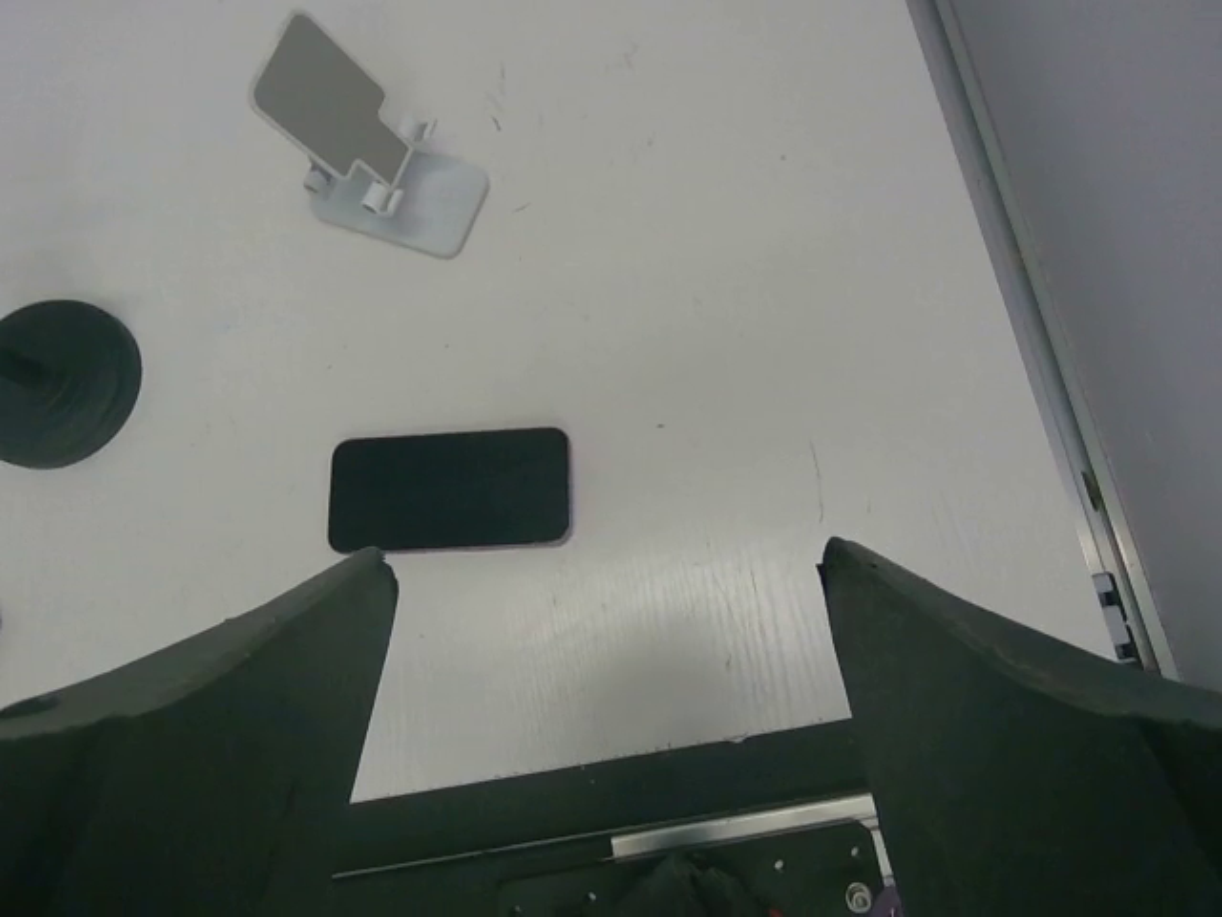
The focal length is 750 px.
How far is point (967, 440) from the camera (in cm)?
43.2
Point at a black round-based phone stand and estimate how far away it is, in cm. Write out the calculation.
Position in the image: (69, 358)
Edge pixels: (70, 300), (70, 463)
Apparent size = 463 − 300 = 163 px
True size ≈ 10.7 cm
Distance from the camera = focal length × true size / apparent size = 750 × 10.7 / 163 = 49.2 cm
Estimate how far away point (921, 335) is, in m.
0.448
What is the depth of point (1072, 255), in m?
0.452
